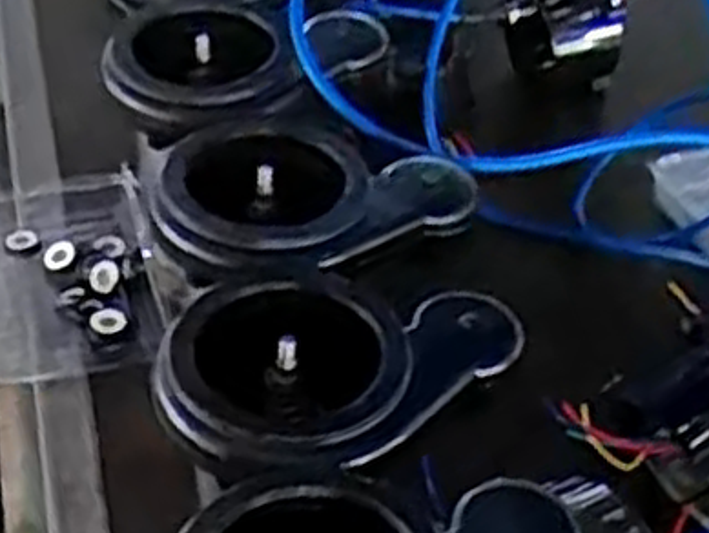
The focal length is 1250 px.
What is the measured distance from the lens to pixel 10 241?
0.885m

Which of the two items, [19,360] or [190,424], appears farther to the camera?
[19,360]

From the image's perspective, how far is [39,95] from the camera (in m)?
1.068

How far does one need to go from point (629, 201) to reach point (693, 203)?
4.9 cm

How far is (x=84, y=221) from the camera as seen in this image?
90.5 cm

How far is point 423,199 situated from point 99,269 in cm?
28.0

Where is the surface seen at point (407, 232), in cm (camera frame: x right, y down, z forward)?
(2.7, -1.7, 65.8)

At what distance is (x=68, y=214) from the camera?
0.905 meters

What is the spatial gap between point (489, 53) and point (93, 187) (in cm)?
42.0

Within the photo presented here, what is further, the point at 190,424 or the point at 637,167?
the point at 637,167

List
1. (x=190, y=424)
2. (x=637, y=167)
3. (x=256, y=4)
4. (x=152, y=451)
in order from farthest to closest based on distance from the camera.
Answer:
(x=637, y=167), (x=256, y=4), (x=152, y=451), (x=190, y=424)

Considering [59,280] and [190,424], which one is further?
[59,280]

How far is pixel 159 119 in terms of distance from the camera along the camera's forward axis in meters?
0.737

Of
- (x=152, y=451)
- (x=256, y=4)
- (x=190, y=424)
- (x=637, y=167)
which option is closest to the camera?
(x=190, y=424)

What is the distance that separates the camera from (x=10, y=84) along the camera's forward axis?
107.2 centimetres

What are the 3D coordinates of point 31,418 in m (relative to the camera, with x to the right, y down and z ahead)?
(-0.204, 0.096, 0.776)

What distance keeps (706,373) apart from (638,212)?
1.015ft

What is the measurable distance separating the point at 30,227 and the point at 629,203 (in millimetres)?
452

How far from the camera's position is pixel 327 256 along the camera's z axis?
637mm

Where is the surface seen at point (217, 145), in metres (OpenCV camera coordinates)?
(-0.075, -0.066, 0.688)

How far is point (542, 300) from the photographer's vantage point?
0.886m

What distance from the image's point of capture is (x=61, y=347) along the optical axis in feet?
2.663

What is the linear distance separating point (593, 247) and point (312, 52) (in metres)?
0.263
